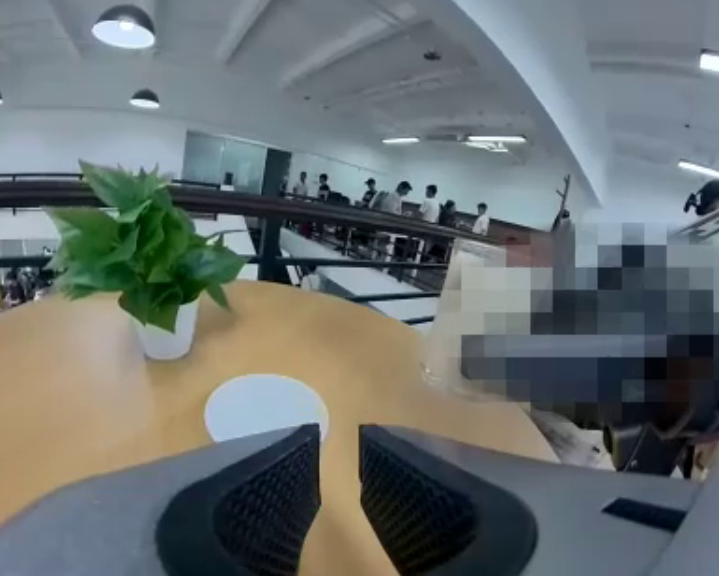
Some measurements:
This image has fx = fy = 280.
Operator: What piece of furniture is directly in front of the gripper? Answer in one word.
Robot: Table
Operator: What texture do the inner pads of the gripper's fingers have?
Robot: The dark pads have a raised, grid-like textured pattern.
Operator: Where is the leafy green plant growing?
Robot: In a white pot
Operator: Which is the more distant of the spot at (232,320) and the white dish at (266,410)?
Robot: The spot at (232,320).
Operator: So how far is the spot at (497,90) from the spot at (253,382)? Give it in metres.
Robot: ~5.2 meters.
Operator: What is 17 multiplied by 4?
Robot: Sixty-eight (68)
